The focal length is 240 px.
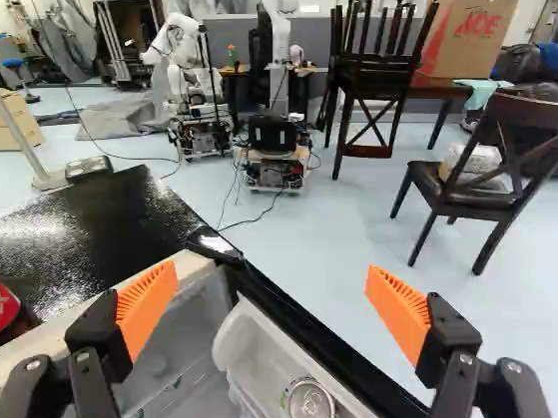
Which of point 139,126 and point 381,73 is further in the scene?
point 139,126

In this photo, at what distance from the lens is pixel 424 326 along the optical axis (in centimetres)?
11.5

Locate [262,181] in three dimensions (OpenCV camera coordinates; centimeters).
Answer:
(-13.6, -21.4, 184.2)

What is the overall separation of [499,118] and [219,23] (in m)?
2.99

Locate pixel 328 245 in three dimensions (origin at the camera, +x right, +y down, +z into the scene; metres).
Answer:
(0.303, 0.229, 1.466)

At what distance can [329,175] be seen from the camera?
215.4cm

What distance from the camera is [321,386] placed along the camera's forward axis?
0.838 feet

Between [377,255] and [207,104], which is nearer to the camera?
[377,255]

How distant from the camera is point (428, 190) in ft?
3.99

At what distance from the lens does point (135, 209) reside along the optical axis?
1.423 feet

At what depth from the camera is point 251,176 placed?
185.8cm

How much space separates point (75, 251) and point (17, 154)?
135.67 inches

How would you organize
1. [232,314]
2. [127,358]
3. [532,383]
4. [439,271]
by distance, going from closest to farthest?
[532,383]
[127,358]
[232,314]
[439,271]

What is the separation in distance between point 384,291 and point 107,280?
343mm

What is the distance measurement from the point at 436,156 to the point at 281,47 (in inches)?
76.48

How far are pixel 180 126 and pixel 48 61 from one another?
615.5 cm

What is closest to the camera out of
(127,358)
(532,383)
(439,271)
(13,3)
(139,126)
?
(532,383)

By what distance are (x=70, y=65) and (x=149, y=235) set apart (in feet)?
26.08

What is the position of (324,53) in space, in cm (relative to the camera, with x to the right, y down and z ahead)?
(55.8, -191.0, 297.6)

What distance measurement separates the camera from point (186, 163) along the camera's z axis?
2.34m

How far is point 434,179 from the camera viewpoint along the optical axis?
1235mm

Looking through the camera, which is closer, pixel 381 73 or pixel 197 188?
pixel 381 73

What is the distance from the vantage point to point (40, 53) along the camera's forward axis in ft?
17.42
